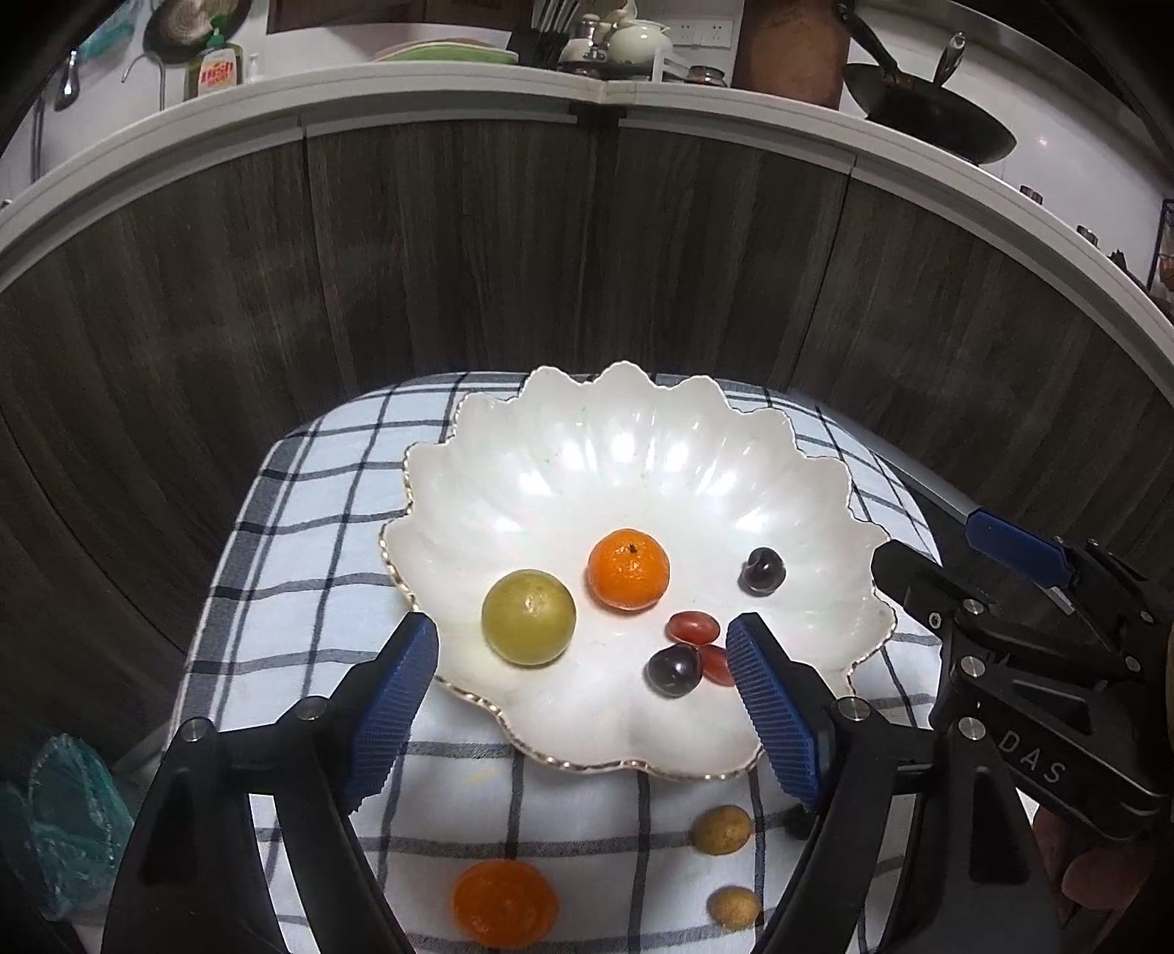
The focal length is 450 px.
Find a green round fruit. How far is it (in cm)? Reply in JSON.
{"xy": [529, 616], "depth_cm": 20.2}
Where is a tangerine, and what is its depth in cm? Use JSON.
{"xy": [628, 569], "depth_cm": 23.7}
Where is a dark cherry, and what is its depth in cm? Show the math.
Location: (761, 571)
Opposite edges: (750, 594), (776, 551)
Apparent size = √((776 - 750)² + (594 - 551)²) = 50 px
True size ≈ 3.0 cm
Distance from the camera = focal length · true size / apparent size = 450 · 3.0 / 50 = 27.0 cm
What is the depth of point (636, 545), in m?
0.243
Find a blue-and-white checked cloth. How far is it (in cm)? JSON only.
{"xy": [316, 557], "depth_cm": 26.0}
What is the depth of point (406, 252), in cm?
44.5
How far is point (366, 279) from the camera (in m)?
0.426
